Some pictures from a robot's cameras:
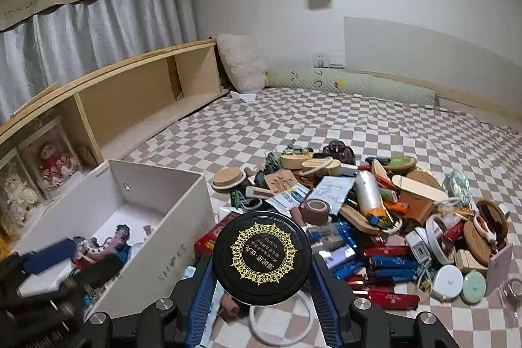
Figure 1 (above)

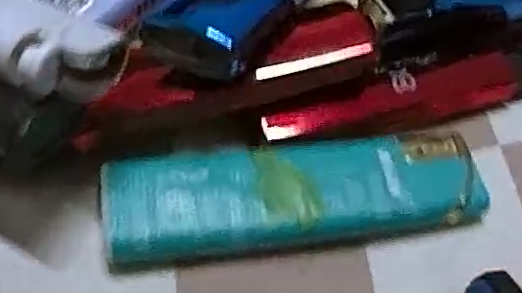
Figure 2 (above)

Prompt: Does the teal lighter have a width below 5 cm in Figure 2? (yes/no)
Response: yes

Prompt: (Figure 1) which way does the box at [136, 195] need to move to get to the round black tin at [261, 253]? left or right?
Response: right

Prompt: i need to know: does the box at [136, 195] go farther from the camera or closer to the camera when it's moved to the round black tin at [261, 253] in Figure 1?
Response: closer

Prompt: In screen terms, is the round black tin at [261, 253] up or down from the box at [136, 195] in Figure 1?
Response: down

